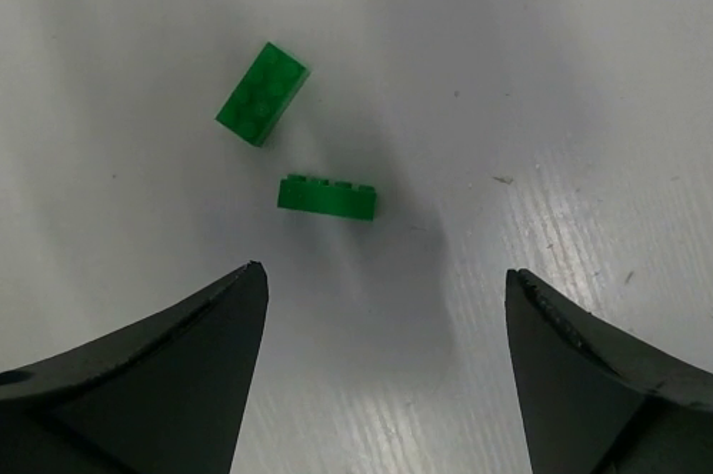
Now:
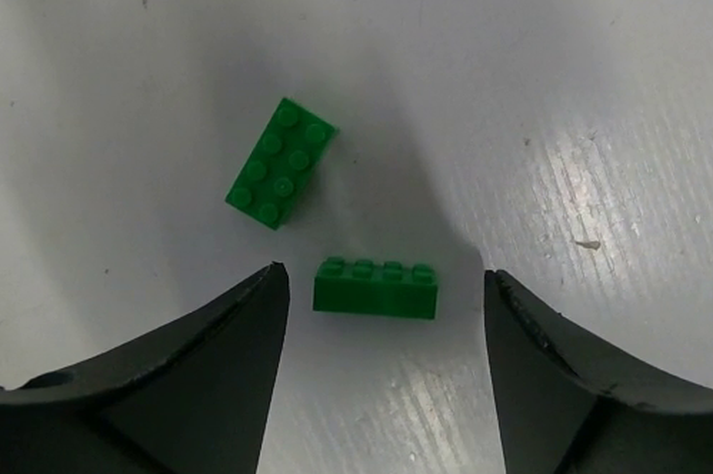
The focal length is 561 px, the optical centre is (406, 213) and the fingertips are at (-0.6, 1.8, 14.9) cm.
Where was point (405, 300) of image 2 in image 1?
[350, 203]
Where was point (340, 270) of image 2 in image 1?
[302, 176]
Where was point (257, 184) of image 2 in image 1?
[242, 107]
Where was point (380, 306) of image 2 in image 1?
[331, 207]
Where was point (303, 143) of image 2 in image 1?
[280, 77]
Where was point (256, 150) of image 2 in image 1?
[243, 81]
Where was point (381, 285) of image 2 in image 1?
[333, 190]
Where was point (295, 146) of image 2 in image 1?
[273, 79]
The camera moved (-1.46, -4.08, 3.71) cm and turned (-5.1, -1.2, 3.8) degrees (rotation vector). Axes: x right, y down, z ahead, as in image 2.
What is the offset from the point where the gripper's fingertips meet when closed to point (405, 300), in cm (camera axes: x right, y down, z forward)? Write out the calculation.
In image 1: (350, 203)
Lens distortion: small
With the camera's turn undone = (350, 203) rotated by (5.1, 1.2, -3.8) degrees = (359, 156)
Disparity in y = 156 - 300 = -144 px
Pixels from centre = 156 - 213 = -57 px
Depth = (focal length * move down - pixels from centre * move ahead) / disparity = (561 * (-4.08) - (-57) * 3.71) / (-144) = (-2288.88 - (-211.47)) / (-144) = -2077.41 / (-144) = 14.4 cm
Right of the camera = (x - centre x) * depth / focal length = (405 - 406) * 14.4 / 561 = 0.0 cm
Down from the camera = (y - centre y) * depth / focal length = (300 - 213) * 14.4 / 561 = 2.2 cm
From the fingertips = (right, down, depth) - fingertips = (0.0, 2.2, 14.4) - (-0.6, 1.8, 14.9) = (0.6, 0.4, -0.5) cm
Between the fingers? yes
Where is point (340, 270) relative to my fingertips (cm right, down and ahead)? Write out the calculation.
In image 1: (302, 176)
Lens distortion: small
With the camera's turn undone = (302, 176) rotated by (5.1, 1.2, -3.8) degrees = (309, 132)
Disparity in y = 132 - 270 = -138 px
Pixels from centre = 132 - 213 = -81 px
Depth = (focal length * move down - pixels from centre * move ahead) / disparity = (561 * (-4.08) - (-81) * 3.71) / (-138) = (-2288.88 - (-300.51)) / (-138) = -1988.37 / (-138) = 14.4 cm
Right of the camera = (x - centre x) * depth / focal length = (340 - 406) * 14.4 / 561 = -1.7 cm
Down from the camera = (y - centre y) * depth / focal length = (270 - 213) * 14.4 / 561 = 1.5 cm
From the fingertips = (right, down, depth) - fingertips = (-1.7, 1.5, 14.4) - (-0.6, 1.8, 14.9) = (-1.1, -0.3, -0.5) cm
Between the fingers? yes
